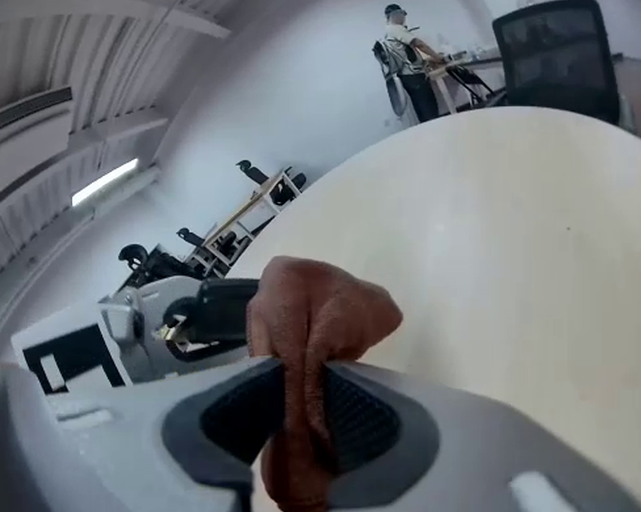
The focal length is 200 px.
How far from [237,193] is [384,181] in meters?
3.645

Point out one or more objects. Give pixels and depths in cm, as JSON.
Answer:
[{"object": "cloth", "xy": [321, 305], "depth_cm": 10.7}]

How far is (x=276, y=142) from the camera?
285.5cm

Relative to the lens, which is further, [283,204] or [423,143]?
[283,204]

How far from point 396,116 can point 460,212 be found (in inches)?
120.43

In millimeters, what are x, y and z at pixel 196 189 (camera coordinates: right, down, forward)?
(-2480, -1364, 3464)

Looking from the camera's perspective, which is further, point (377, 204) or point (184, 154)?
point (184, 154)

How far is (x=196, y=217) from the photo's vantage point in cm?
390.8

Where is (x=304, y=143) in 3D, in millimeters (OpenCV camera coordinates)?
(-232, -1744, 2846)

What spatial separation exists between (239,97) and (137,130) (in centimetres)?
169.5

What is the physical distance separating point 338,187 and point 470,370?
21.11 inches

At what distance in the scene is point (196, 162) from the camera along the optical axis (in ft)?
10.221

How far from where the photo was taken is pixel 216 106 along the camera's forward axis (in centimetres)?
249.2

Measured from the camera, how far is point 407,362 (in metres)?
0.169

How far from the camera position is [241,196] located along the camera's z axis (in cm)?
351.4

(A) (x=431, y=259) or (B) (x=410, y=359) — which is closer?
(B) (x=410, y=359)

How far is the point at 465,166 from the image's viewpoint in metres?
0.294

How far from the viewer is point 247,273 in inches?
21.49
